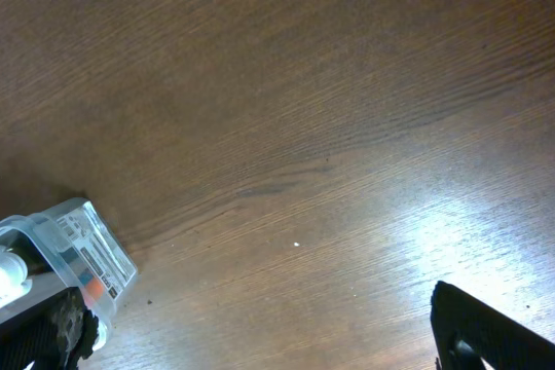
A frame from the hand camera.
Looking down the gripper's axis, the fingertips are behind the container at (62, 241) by 16.1 centimeters.
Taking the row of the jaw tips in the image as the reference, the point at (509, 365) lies below it.
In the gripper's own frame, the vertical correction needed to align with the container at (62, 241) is 8.9 centimeters down.
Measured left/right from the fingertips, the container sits 15.6 centimeters to the left.
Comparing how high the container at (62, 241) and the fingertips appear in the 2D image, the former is higher.
